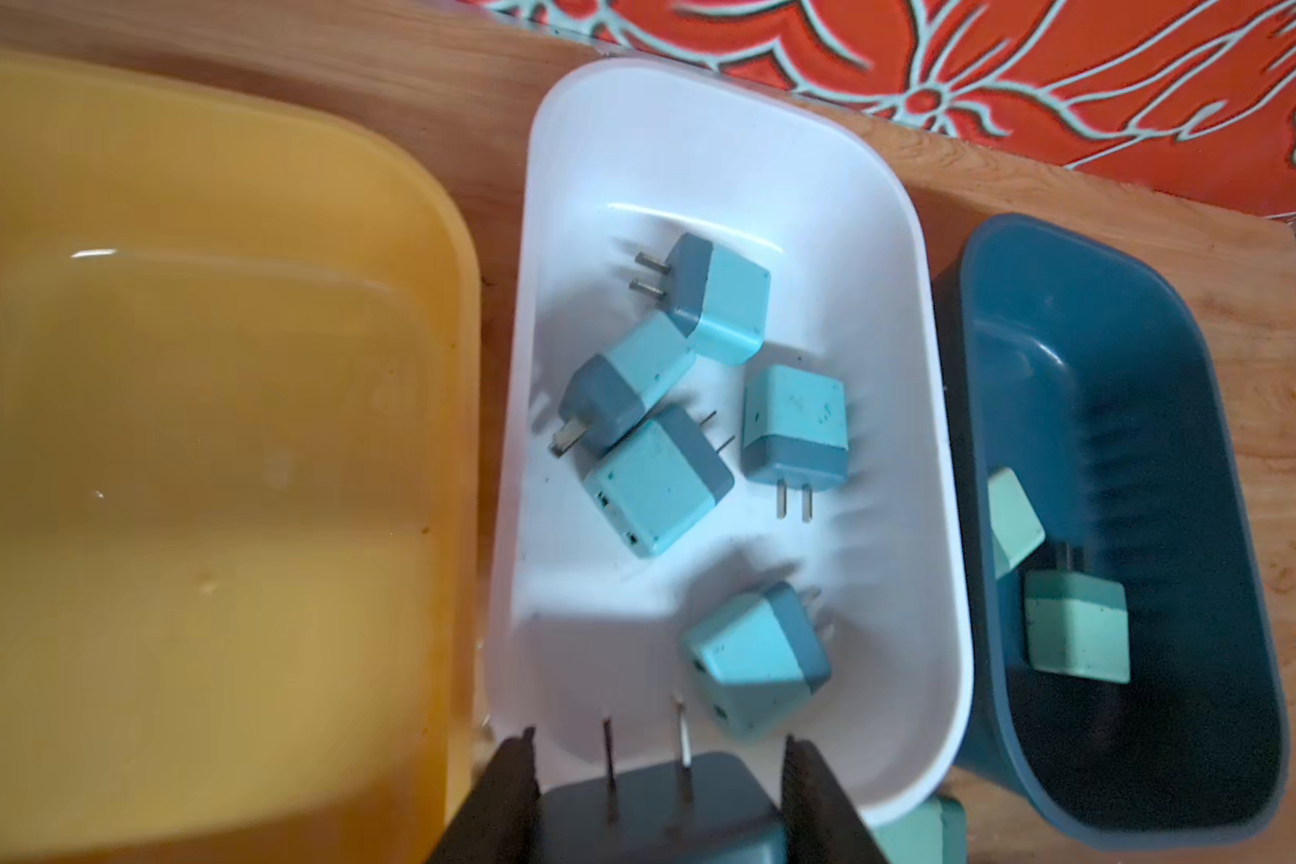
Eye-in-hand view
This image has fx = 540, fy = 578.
Q: Suppose the image is cut in two down the middle and only the right piece is saved. Is the part of the yellow bin at <179, 276> in the saved piece?
A: No
Q: If an object at the centre and the yellow bin at <179, 276> were listed from left to right, would the yellow bin at <179, 276> be listed before or after the centre object?
A: Before
